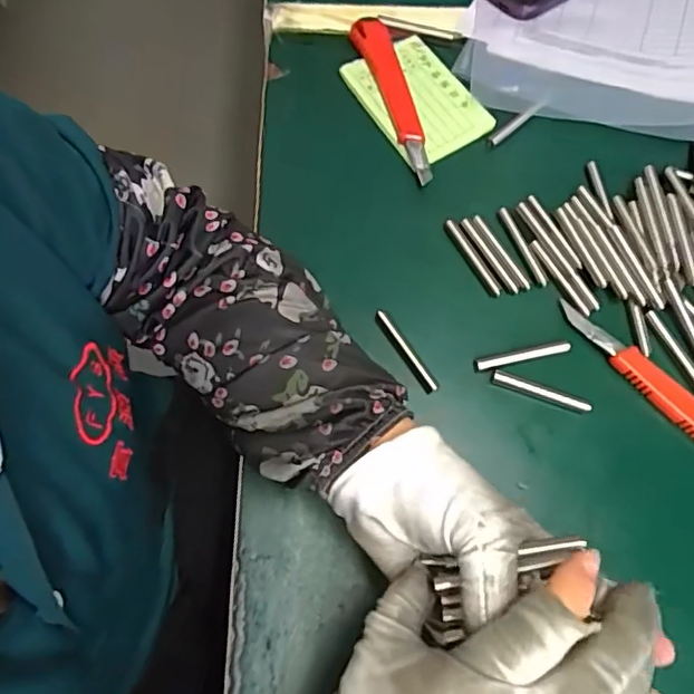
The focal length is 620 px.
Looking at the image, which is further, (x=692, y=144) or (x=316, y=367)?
(x=692, y=144)

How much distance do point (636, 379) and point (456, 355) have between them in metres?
0.11

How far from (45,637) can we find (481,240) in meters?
0.32

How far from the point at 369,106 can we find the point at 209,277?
0.20 meters

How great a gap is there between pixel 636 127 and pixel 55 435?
1.314 ft

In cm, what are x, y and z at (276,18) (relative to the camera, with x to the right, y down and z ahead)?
(-5.4, -24.9, 47.0)

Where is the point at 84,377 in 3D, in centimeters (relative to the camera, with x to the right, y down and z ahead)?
(-11.8, 1.4, 28.0)

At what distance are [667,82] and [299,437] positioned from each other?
1.176 feet

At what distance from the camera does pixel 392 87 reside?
1.442 feet

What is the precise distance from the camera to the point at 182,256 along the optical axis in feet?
1.05

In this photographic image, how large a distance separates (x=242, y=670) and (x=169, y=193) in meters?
0.25

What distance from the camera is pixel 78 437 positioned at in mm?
271

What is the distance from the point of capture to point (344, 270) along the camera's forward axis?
1.379 feet

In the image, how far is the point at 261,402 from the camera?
0.31 meters

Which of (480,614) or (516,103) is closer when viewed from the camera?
(480,614)

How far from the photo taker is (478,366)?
1.218ft

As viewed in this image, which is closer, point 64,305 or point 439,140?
point 64,305

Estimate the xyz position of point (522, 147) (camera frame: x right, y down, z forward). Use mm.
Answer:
(120, -136, 425)

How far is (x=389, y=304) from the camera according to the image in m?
0.41

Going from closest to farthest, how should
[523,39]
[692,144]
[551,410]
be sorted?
[551,410] → [692,144] → [523,39]

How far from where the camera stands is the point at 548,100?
0.43 meters

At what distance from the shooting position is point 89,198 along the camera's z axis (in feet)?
0.92

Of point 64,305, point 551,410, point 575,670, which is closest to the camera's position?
point 575,670
